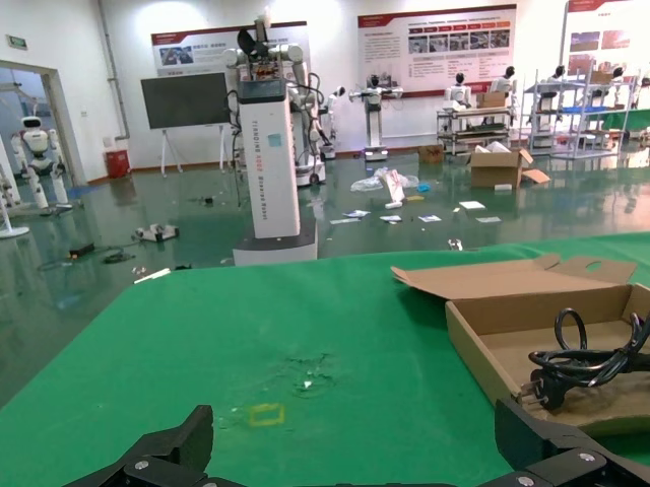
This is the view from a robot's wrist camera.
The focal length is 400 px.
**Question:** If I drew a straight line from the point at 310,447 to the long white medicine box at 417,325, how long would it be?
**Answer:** I don't see the long white medicine box anywhere in the frame.

**Question:** Which one is more distant from the lens: the point at 317,432 or the point at 154,210?
**Answer:** I think the point at 154,210.

**Question:** Camera-to-squarish box at 488,356 range?
**Answer:** Somewhere near 1.3ft.

